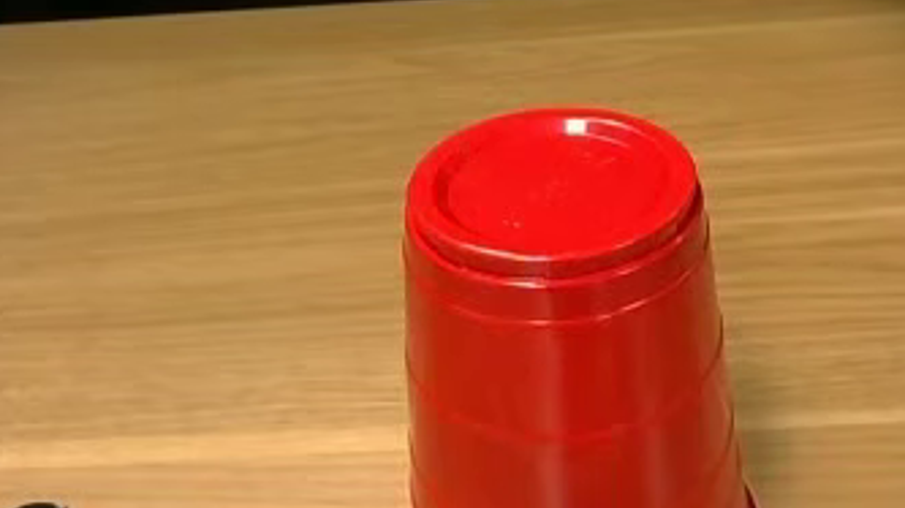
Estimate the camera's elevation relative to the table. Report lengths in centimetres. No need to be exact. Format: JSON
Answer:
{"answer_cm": 23}
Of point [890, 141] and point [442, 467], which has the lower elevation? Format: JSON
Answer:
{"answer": "point [890, 141]"}
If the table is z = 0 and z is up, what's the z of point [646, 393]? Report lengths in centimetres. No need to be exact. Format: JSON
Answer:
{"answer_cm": 7}
